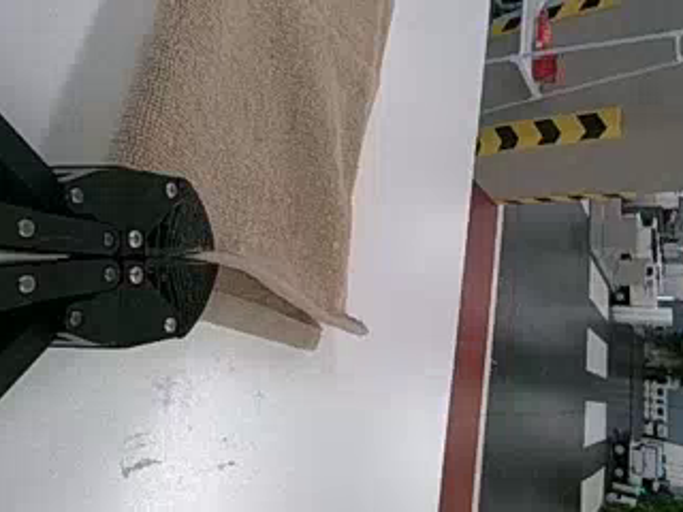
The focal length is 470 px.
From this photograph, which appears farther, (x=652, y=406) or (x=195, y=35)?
(x=652, y=406)

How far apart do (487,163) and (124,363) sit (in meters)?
2.406

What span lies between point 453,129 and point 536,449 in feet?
13.279

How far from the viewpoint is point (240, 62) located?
237 millimetres

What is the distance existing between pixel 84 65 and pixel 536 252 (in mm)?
4071

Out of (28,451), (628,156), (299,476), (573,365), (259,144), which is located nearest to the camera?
(28,451)

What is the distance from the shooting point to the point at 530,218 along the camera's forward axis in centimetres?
370.5

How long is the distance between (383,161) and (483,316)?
2622 mm

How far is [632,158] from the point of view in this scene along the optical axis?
2084mm

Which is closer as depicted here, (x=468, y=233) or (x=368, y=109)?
(x=368, y=109)

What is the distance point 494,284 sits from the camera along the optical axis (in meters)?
2.980

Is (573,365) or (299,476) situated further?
(573,365)

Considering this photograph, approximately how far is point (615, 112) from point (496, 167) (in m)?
0.657

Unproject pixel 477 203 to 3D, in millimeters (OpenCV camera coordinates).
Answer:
(813, -313, 2724)

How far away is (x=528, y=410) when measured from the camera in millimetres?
3604

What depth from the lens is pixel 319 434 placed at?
0.302m

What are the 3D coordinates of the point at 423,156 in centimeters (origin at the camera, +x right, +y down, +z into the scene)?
(7.6, -9.1, 42.0)

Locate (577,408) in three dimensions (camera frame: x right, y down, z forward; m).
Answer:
(2.733, 1.770, 5.178)

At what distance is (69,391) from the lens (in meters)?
0.188

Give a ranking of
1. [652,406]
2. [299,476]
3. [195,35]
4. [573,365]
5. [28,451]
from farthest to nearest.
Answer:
[652,406] → [573,365] → [299,476] → [195,35] → [28,451]

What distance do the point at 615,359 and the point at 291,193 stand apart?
30.251 feet

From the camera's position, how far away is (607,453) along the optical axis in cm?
708.0

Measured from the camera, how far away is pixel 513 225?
3314 millimetres
